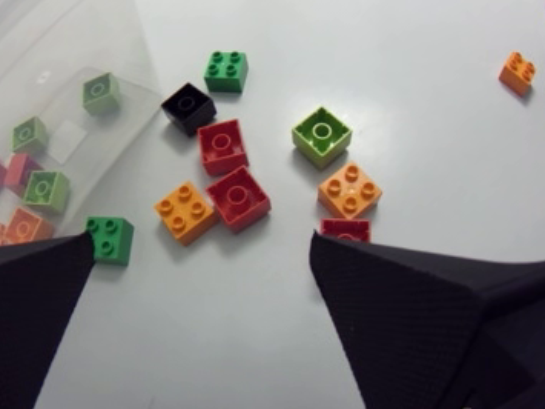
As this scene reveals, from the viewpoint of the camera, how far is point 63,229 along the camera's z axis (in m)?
0.25

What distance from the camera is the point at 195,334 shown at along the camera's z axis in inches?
8.47

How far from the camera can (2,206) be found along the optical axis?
0.18 m

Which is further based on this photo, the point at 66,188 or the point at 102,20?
the point at 66,188

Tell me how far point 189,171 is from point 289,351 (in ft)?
0.50

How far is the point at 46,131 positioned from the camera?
18.4 centimetres

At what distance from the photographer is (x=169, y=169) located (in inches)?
10.40

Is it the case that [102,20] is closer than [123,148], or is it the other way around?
[102,20]

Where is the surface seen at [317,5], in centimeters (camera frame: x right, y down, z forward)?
(5.6, -20.8, 32.7)

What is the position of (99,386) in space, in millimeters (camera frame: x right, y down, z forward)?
(-113, 135, 201)

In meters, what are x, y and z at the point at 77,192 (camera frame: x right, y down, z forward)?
(-0.153, -0.006, 0.245)

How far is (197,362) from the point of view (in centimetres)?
20.8

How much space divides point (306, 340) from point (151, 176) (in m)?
0.17

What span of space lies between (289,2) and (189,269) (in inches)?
11.48

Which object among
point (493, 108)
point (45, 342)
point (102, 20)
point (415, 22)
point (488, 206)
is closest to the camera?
point (45, 342)

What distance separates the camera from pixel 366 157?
0.26m

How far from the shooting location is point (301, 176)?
254mm

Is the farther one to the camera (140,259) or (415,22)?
(415,22)

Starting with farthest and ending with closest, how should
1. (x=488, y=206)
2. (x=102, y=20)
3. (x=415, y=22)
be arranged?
(x=415, y=22)
(x=488, y=206)
(x=102, y=20)

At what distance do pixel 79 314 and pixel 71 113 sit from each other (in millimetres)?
149

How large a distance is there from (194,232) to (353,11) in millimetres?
274

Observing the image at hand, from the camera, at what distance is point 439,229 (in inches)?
9.01

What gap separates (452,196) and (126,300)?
0.809ft
